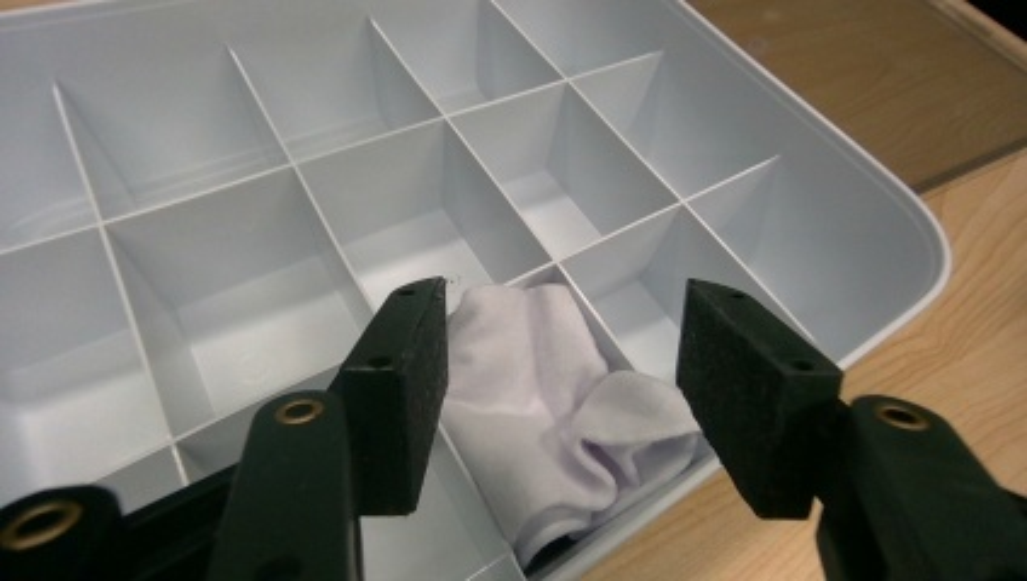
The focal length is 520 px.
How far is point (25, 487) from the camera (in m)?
0.17
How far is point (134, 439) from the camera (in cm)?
18.4
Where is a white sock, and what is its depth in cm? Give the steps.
Location: (553, 400)
Endpoints: (490, 286), (614, 502)
Apparent size = √((614 - 490)² + (502 - 286)²) = 249 px
Physical size ≈ 7.2 cm
Depth = focal length · physical size / apparent size = 520 · 7.2 / 249 = 15.0 cm
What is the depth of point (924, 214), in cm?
18.5
